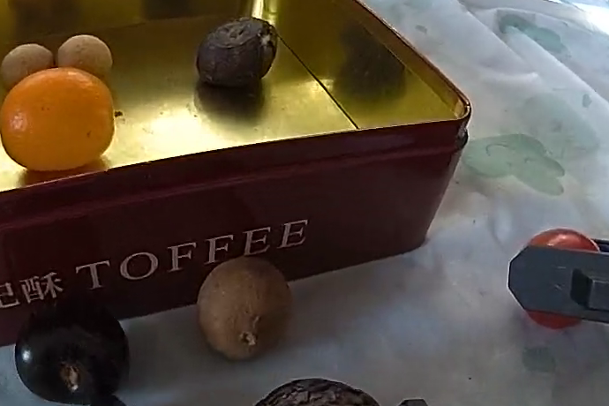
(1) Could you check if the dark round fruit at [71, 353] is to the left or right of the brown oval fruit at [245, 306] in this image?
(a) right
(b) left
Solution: b
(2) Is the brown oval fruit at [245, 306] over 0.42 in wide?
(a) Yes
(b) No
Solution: a
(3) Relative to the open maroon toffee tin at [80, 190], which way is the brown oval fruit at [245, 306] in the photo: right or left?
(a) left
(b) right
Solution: b
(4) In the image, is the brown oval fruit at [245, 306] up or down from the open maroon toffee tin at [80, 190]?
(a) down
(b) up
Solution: a
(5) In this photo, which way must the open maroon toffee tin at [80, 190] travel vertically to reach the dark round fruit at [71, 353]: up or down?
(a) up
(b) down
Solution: b
